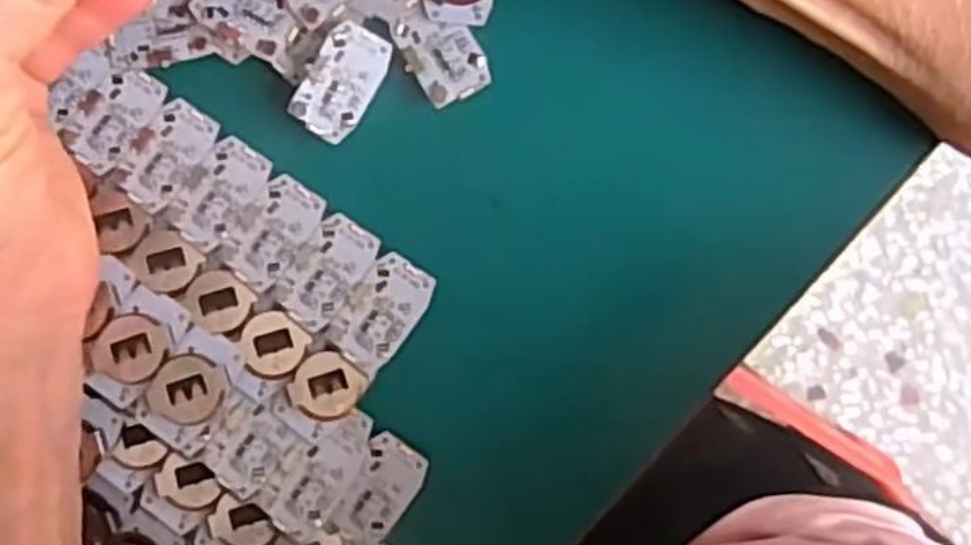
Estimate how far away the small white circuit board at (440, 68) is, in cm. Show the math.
Endpoints: (411, 16), (447, 107)
Real span ≈ 2.6 cm
Apparent span = √((447 - 411)² + (107 - 16)²) = 98 px
Focal length ≈ 950 px
Depth = focal length × real span / apparent span = 950 × 2.6 / 98 = 25.2 cm
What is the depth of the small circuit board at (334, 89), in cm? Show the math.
Endpoints: (370, 29), (312, 134)
Real span ≈ 3.2 cm
Apparent span = √((370 - 312)² + (134 - 29)²) = 120 px
Depth = focal length × real span / apparent span = 950 × 3.2 / 120 = 25.3 cm
